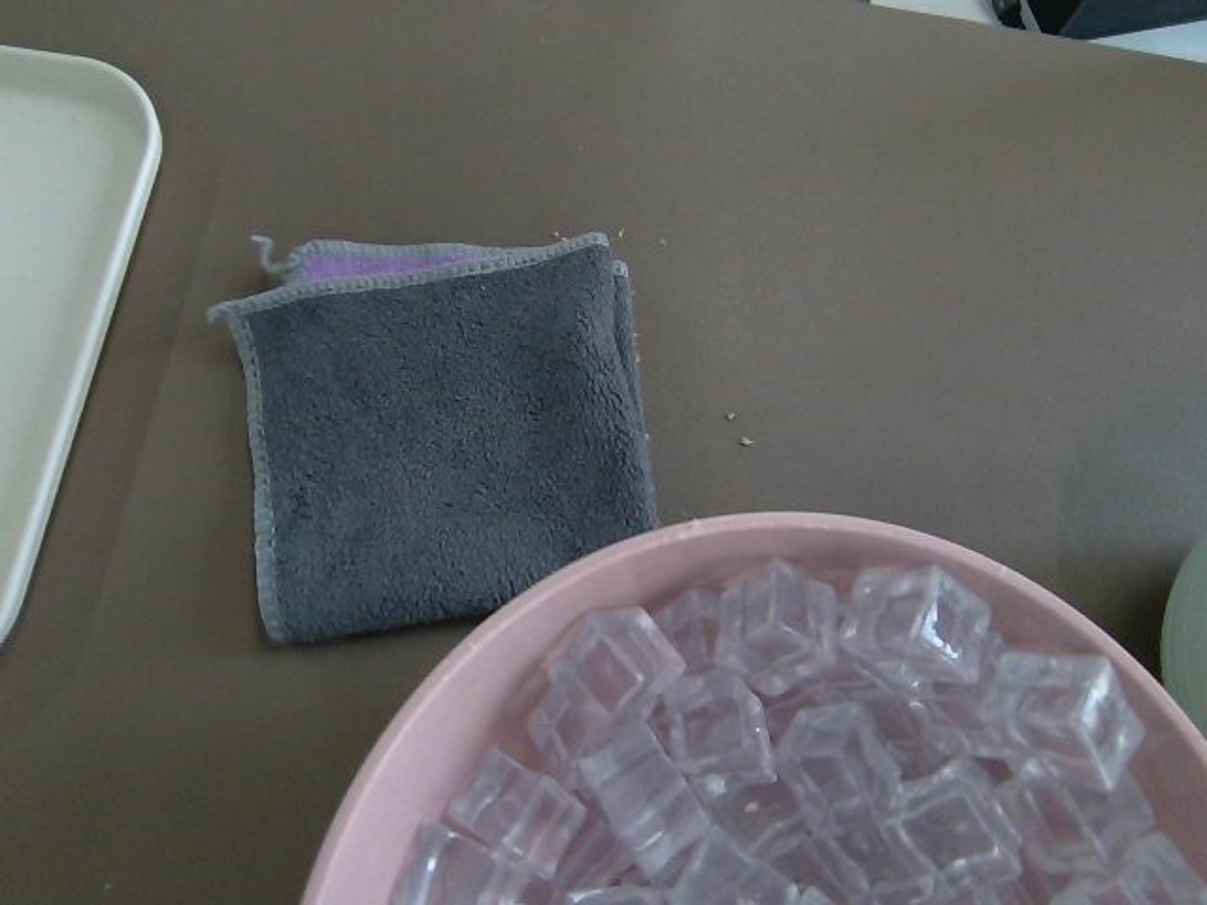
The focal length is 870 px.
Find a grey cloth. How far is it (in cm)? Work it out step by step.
Position in the image: (446, 432)
Edges: (253, 471), (640, 405)
Apparent size = √((640 − 253)² + (471 − 405)²) = 393 px
Physical size ≈ 12.5 cm
Depth = focal length × physical size ÷ apparent size = 870 × 12.5 ÷ 393 = 27.7 cm
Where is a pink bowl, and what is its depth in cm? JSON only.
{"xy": [472, 706], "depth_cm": 20.3}
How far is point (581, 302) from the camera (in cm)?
29.0
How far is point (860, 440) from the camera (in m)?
0.302
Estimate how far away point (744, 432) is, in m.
0.299
